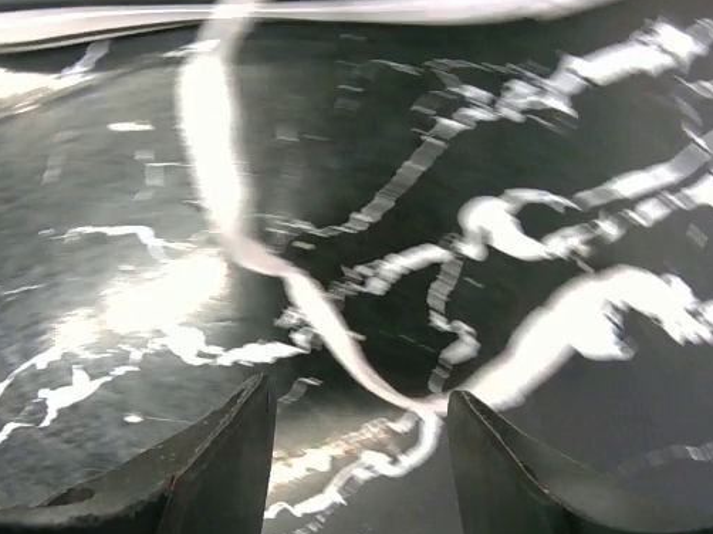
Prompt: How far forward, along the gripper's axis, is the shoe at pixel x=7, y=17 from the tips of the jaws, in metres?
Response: 0.059 m.

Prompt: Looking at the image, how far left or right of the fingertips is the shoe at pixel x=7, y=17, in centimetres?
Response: Left: 8.2 cm.

